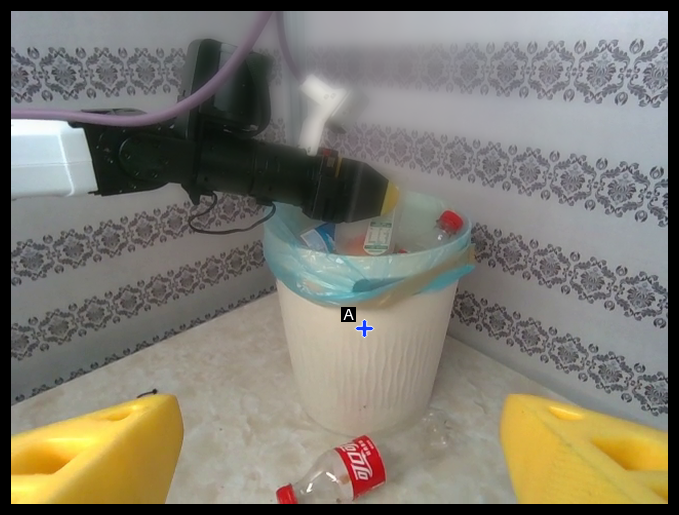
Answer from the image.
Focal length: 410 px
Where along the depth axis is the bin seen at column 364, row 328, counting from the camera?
47 cm

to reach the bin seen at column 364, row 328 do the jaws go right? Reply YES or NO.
YES

